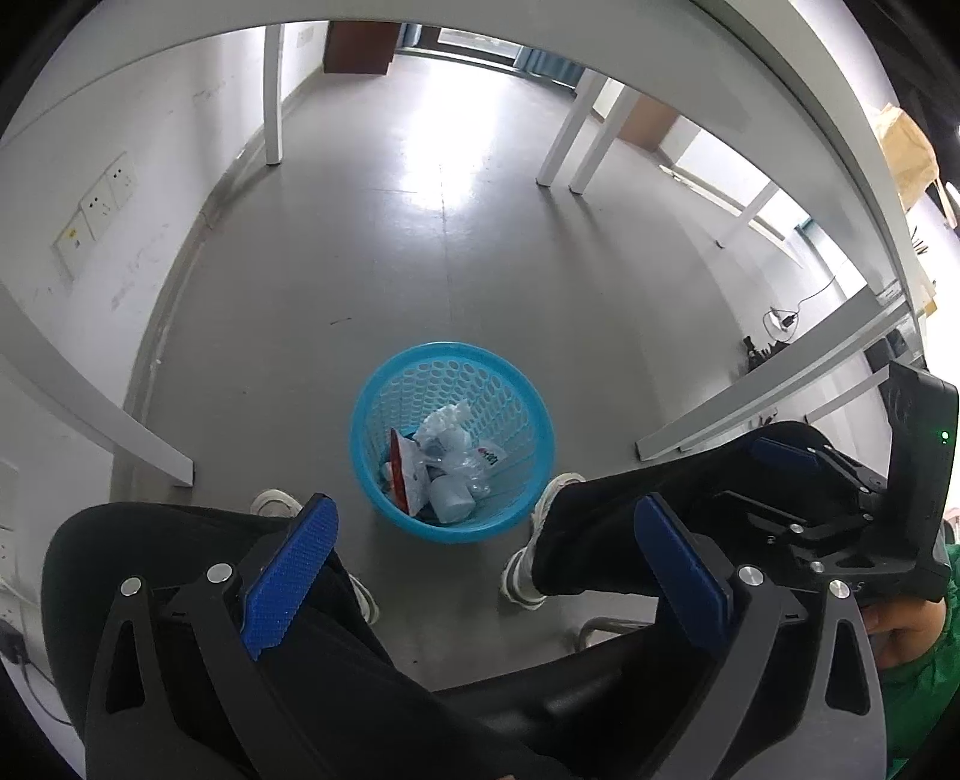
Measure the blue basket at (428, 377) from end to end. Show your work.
Real span ≈ 26.4 cm
Opposite edges: (362, 389), (539, 495)
Apparent span = √((539 - 362)² + (495 - 389)²) = 206 px
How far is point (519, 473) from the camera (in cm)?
53.3
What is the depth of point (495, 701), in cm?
20.7
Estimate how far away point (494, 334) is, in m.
0.86
